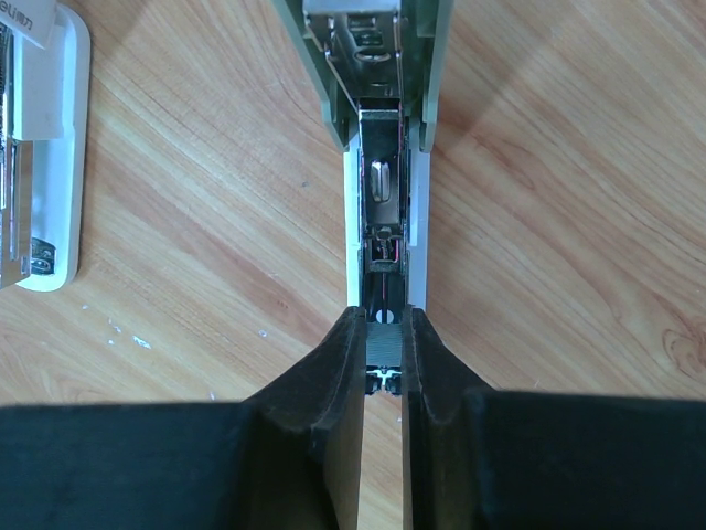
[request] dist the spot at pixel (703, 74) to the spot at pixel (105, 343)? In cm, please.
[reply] Just about 25.1 centimetres.
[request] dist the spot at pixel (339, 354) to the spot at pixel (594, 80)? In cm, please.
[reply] Just about 12.8 centimetres.
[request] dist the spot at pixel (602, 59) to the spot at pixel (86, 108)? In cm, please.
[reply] Just about 18.3 centimetres.
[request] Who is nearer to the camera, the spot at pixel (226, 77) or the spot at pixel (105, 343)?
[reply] The spot at pixel (226, 77) is the nearer one.
